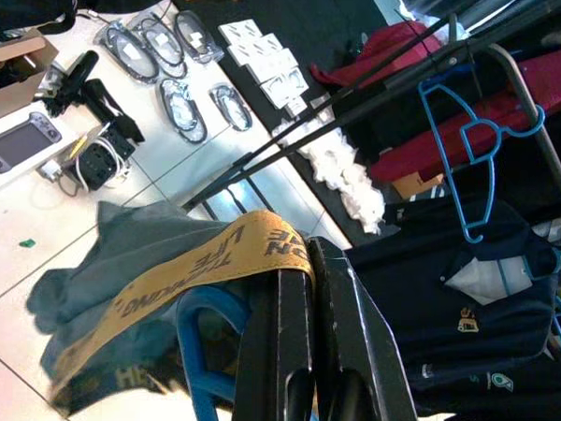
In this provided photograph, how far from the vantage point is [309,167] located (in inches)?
60.68

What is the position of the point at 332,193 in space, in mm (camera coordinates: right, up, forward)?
(219, 75, 1599)

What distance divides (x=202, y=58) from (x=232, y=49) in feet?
0.492

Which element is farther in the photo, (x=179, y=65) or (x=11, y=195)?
(x=179, y=65)

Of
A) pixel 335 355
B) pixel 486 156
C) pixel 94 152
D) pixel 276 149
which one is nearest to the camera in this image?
pixel 335 355

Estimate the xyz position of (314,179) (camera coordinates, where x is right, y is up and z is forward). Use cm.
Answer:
(13.8, 12.9, 154.0)

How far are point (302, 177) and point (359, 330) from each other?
1.447 meters

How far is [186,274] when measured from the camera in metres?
0.106

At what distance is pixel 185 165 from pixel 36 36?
0.492 m

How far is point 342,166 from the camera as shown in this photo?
164.9cm

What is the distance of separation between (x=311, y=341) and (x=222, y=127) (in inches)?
50.42

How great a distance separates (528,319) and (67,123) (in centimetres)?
112.1

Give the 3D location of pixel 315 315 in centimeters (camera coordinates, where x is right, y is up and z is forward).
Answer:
(0.7, -2.2, 7.9)

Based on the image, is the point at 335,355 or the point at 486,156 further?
the point at 486,156

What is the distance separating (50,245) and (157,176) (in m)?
0.329

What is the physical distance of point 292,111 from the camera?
1539mm

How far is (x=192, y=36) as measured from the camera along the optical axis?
51.52 inches

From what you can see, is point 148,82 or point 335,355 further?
point 148,82

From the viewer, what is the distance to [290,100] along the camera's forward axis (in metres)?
1.557

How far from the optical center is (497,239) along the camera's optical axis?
2.631 feet

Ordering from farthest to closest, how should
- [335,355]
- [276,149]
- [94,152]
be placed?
[276,149] > [94,152] > [335,355]

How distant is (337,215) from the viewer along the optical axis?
1576 mm

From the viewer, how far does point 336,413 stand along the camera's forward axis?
0.205 feet
